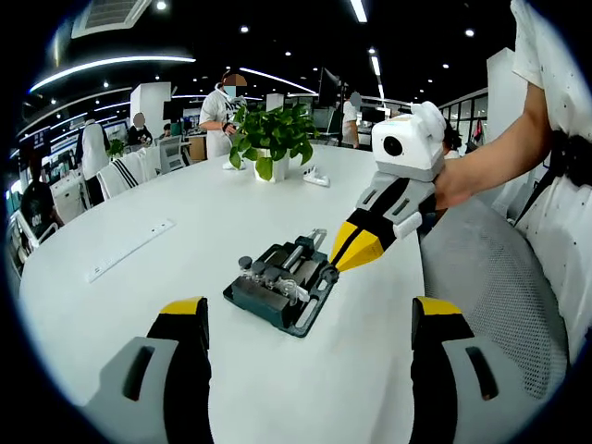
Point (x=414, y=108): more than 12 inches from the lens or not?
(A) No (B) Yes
A
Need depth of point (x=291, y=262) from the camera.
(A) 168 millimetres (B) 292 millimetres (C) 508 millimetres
B
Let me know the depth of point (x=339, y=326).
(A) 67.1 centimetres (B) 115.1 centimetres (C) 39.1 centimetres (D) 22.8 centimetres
D
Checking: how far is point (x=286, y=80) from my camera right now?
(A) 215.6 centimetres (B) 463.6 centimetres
B
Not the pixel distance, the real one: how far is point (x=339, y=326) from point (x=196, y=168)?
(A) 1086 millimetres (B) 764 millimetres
A
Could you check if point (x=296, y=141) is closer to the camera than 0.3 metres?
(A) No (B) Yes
A
